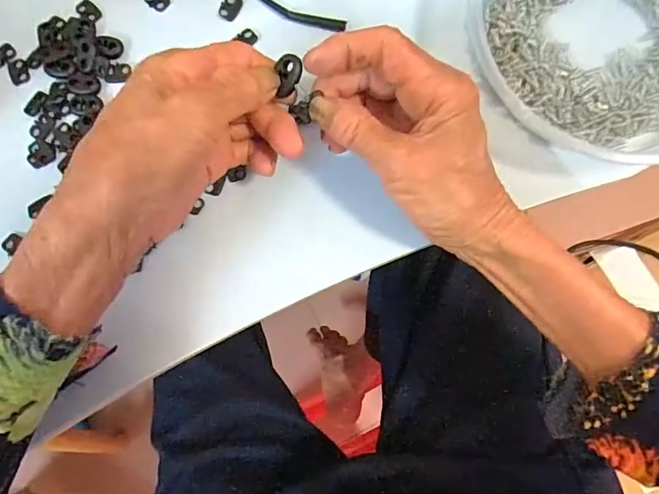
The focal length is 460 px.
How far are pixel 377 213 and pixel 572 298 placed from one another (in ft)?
0.389

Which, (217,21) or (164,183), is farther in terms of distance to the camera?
(217,21)

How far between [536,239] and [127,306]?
0.238 m

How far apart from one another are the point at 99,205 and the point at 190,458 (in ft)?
0.990

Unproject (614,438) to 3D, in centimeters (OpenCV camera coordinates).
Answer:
(15.7, 10.5, 25.4)

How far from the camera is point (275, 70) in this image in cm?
23.7

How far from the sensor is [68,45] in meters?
0.309

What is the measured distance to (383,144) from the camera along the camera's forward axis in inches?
9.02

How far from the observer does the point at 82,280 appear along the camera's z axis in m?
0.197

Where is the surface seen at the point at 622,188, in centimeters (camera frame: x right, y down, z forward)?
(89.2, -17.9, 140.2)

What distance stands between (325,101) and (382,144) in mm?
37

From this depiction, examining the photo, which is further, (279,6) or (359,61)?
(279,6)

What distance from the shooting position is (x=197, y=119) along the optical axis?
194 mm

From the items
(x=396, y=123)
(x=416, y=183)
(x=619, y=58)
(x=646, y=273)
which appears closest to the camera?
(x=416, y=183)

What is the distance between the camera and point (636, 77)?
0.289 meters

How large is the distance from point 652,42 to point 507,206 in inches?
6.73

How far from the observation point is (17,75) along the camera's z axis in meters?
0.313

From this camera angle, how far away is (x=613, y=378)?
243 millimetres

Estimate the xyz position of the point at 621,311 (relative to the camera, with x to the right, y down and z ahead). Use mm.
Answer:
(147, 33, 232)

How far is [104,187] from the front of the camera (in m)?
0.185

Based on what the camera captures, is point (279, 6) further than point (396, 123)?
Yes

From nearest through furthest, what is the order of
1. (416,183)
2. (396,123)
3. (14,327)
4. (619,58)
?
1. (14,327)
2. (416,183)
3. (396,123)
4. (619,58)

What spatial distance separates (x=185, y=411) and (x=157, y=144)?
31.3 cm
